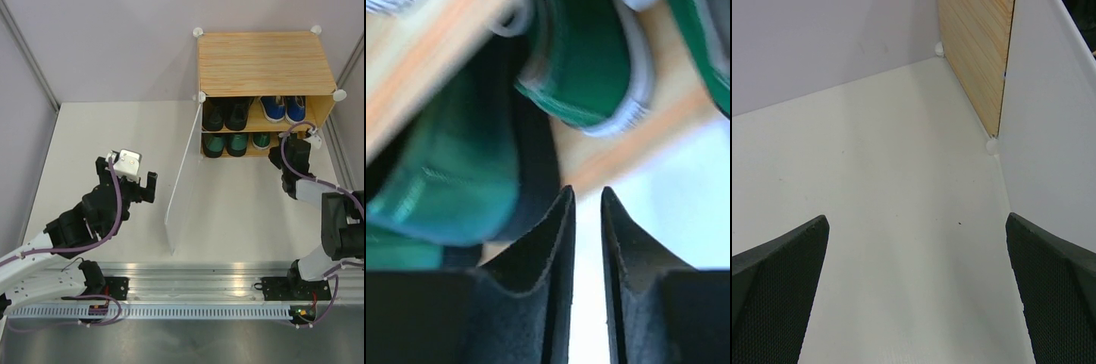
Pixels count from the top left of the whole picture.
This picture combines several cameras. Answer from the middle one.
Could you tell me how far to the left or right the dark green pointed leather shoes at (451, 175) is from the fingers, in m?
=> 0.071 meters left
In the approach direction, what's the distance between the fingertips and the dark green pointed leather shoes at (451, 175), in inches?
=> 1.8 inches
